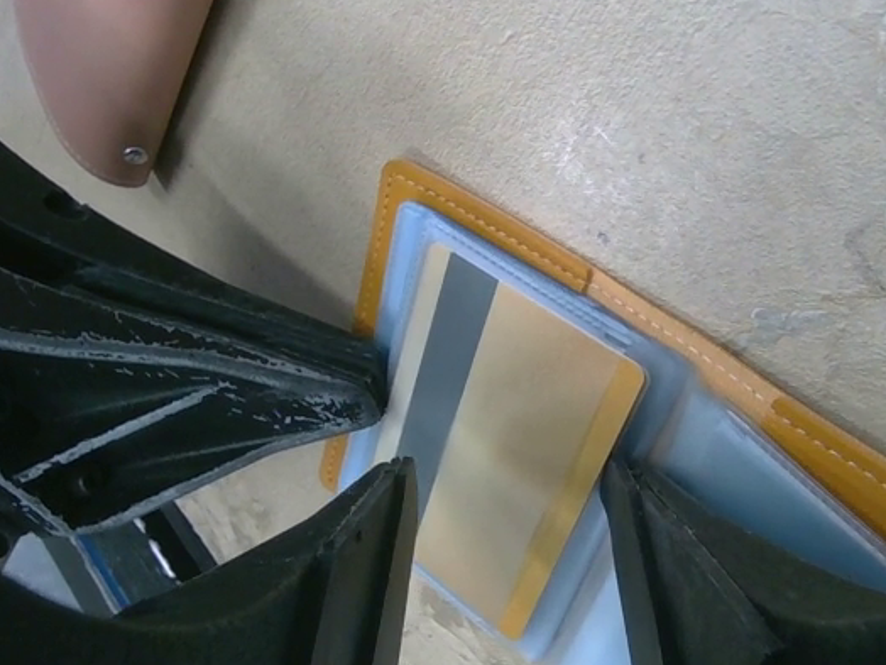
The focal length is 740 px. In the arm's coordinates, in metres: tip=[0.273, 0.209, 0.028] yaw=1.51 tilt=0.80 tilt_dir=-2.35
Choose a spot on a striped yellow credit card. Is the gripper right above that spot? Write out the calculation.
Striped yellow credit card: at (513, 390)
Going straight down, the gripper lands at: (557, 466)
Gap right in the image ≈ -0.011 m
Gap up in the image ≈ 0.016 m
Image right, in the arm's axes = (cos(yaw), sin(yaw)) = (cos(1.51), sin(1.51)) = (0.061, 0.998)
Image up, in the arm's axes = (-sin(yaw), cos(yaw)) = (-0.998, 0.061)
Move = gap right * image right + gap up * image up = -0.011 * (0.061, 0.998) + 0.016 * (-0.998, 0.061) = (-0.017, -0.010) m
Target = tip + move = (0.273, 0.209) + (-0.017, -0.010) = (0.256, 0.199) m
Distance to move = sqrt((-0.017)^2 + (-0.010)^2) = 0.01972 m
Lined up (within 0.02 m)? 0.01972 < 0.02, so yes
